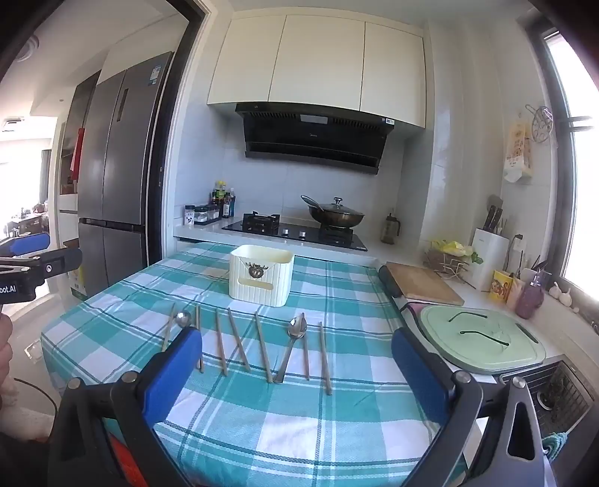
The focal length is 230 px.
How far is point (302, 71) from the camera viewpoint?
95.1cm

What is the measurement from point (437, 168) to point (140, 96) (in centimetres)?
165.9

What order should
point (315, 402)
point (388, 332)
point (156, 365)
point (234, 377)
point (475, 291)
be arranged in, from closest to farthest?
point (156, 365), point (315, 402), point (234, 377), point (388, 332), point (475, 291)

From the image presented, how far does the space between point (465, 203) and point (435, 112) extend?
1.603ft

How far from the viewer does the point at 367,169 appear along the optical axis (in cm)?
133.6

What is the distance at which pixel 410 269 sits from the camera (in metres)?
0.812

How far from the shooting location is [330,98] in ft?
3.233

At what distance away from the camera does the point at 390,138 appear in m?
1.322

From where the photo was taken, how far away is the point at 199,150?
3.770 feet

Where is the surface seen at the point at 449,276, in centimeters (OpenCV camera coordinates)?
(66.4, 7.5, 83.5)

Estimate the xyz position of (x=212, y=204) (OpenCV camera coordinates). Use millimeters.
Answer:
(-526, -347, 1364)

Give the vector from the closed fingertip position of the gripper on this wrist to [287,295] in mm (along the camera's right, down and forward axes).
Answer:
(-22, 62, 496)

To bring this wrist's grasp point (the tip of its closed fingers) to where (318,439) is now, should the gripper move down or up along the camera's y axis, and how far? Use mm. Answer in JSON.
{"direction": "down", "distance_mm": 211}

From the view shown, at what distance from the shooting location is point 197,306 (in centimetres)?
53.9

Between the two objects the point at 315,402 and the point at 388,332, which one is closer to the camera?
the point at 315,402

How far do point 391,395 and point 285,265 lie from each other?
14.93 inches

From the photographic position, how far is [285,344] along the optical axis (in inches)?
18.02

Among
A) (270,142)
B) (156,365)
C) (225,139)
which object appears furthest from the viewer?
(225,139)

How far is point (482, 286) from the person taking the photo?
28.20 inches

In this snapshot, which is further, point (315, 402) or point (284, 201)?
point (284, 201)

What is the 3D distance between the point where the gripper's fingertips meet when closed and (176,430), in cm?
26.5

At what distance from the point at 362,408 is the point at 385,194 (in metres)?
1.414

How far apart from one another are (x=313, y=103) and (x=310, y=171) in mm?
514

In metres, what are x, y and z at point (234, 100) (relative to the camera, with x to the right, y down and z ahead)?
(-0.340, -0.888, 1.039)

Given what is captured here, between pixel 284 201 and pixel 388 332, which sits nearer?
pixel 388 332

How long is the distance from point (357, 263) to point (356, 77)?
1.010 meters

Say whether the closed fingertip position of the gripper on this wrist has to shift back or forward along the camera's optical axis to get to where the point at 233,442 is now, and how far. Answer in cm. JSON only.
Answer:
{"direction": "forward", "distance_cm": 9.2}
